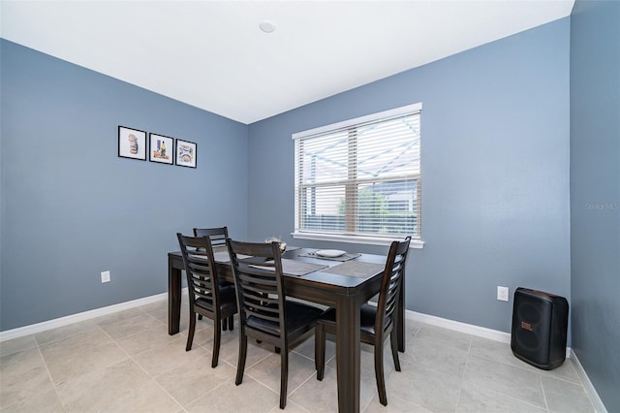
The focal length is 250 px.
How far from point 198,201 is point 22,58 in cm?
209

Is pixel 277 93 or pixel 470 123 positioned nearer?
pixel 470 123

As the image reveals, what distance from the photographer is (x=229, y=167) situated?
13.3 feet

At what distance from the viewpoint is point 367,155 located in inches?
118

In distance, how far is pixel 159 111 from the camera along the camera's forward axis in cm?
321

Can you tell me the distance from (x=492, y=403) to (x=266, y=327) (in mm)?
1369

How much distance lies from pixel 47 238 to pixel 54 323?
806 mm

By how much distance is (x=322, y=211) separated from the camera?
3.46 metres

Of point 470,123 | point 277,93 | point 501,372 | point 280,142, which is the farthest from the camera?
point 280,142

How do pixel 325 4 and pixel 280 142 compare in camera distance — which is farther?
pixel 280 142

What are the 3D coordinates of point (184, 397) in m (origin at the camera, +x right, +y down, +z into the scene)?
(-0.75, 1.14, 1.52)

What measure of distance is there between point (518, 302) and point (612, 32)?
1.74 meters

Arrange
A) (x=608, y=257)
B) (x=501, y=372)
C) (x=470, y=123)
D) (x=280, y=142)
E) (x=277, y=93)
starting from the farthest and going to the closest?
(x=280, y=142) > (x=277, y=93) > (x=470, y=123) > (x=501, y=372) > (x=608, y=257)

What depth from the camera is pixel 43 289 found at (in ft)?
7.82

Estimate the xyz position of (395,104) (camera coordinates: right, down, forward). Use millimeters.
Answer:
(920, -1097, 2729)

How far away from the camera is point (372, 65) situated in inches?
102

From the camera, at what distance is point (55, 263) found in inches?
96.5

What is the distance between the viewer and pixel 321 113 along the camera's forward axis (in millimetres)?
3375

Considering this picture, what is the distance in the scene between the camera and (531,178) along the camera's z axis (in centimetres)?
204

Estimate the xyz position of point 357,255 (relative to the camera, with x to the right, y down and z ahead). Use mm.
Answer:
(410, 418, 2172)

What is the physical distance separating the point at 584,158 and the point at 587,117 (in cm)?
26

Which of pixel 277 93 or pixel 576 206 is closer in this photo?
pixel 576 206

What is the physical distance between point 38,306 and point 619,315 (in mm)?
4196
